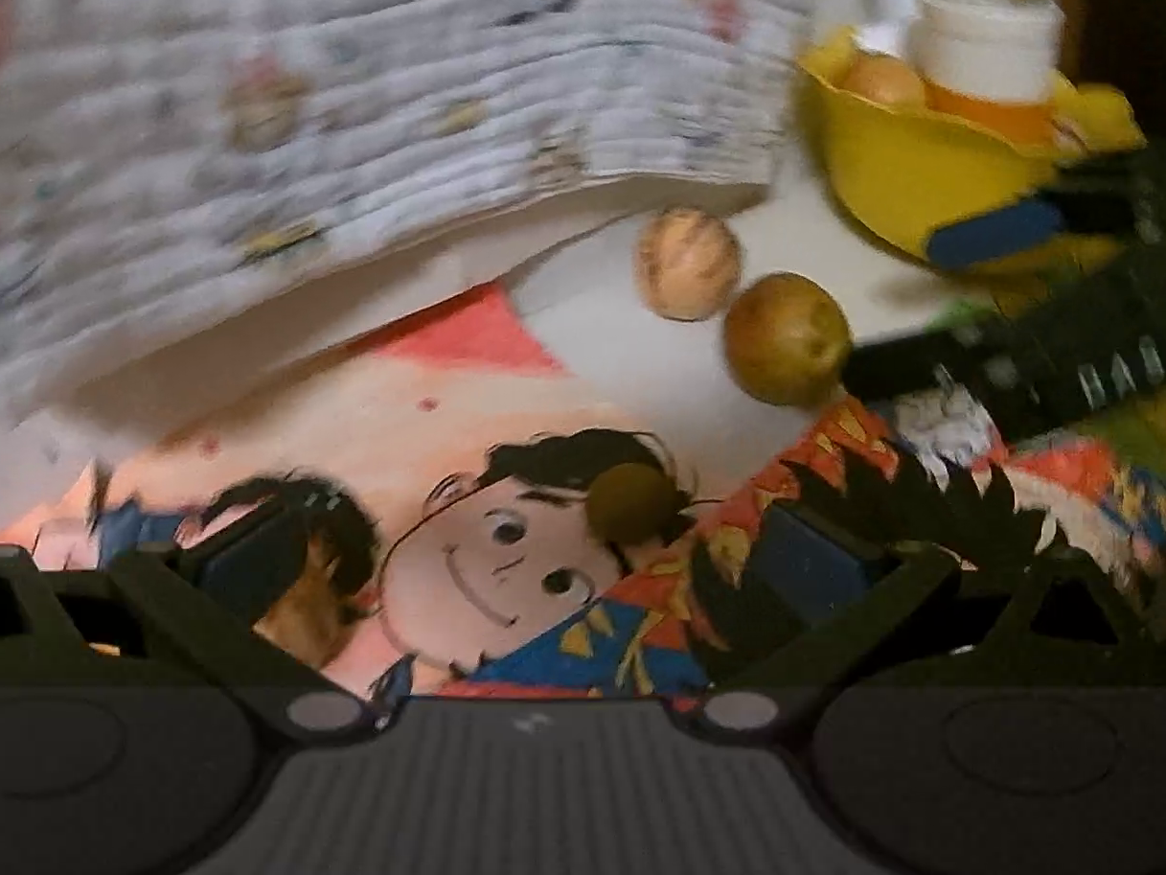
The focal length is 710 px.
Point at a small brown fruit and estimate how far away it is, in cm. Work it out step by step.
Location: (629, 499)
Opposite edges: (598, 541), (670, 476)
Apparent span = √((670 − 598)² + (541 − 476)²) = 97 px
Actual span ≈ 3.3 cm
Depth = focal length × actual span / apparent span = 710 × 3.3 / 97 = 24.2 cm
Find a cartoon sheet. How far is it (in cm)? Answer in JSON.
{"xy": [429, 405], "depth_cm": 30.0}
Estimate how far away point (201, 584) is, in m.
0.10
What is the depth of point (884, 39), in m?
0.37
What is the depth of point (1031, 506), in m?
0.22
